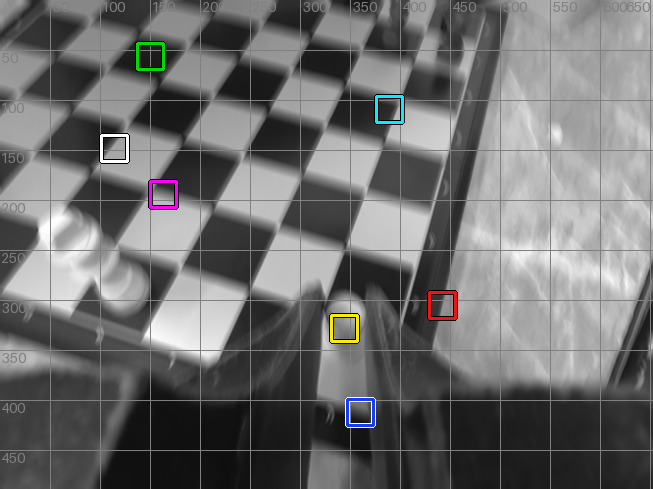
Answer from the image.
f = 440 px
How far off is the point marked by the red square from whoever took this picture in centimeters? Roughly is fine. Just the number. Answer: 20
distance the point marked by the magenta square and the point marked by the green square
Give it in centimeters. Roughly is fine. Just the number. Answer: 10
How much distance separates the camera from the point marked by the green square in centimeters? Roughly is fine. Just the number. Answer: 26
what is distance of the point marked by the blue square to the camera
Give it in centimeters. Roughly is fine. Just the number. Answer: 16
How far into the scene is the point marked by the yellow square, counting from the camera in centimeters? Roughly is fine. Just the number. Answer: 14
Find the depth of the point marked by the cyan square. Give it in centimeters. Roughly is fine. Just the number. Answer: 24
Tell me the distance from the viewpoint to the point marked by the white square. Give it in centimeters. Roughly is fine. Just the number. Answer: 22
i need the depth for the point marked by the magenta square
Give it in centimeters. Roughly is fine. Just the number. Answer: 21
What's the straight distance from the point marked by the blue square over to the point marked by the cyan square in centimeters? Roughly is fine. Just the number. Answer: 15
